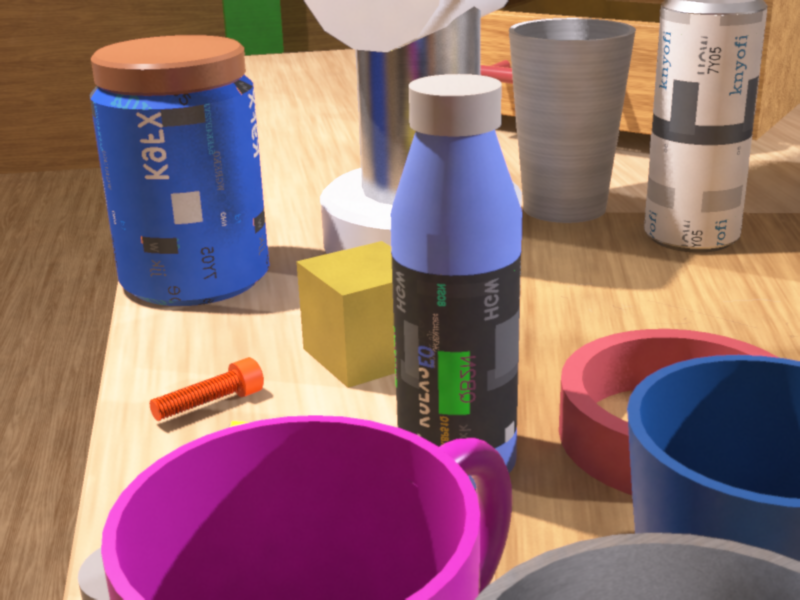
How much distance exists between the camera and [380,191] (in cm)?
55.2

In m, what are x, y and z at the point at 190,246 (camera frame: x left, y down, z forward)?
(0.104, -0.027, 0.512)

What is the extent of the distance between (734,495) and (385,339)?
0.802 ft

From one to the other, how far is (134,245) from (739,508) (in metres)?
0.37

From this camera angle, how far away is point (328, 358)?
46.0cm

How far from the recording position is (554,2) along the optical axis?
3.072ft

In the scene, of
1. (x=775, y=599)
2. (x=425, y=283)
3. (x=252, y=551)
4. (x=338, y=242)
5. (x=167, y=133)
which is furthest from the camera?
(x=338, y=242)

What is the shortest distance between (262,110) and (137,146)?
0.41 metres

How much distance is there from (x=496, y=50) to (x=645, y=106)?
0.12 meters

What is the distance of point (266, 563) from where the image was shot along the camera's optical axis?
28.1 centimetres

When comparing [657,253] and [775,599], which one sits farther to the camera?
[657,253]

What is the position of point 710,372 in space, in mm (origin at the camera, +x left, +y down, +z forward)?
(-83, 19, 275)

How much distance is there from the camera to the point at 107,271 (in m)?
2.50

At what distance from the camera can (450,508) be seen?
247 mm

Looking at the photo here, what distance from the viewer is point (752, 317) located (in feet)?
1.63

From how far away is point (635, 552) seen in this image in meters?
0.19

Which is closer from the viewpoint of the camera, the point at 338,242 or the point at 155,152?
the point at 155,152
